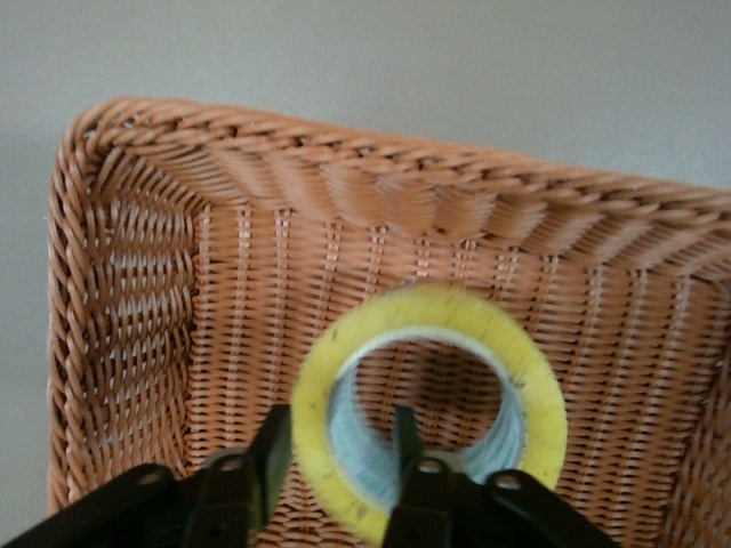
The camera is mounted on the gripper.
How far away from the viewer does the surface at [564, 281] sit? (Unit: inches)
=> 8.8
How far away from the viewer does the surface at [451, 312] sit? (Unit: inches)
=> 6.5
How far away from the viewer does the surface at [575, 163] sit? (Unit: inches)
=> 8.6
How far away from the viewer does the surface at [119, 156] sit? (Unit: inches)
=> 6.9
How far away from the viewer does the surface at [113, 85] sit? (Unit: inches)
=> 8.8
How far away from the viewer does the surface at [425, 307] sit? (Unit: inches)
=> 6.6
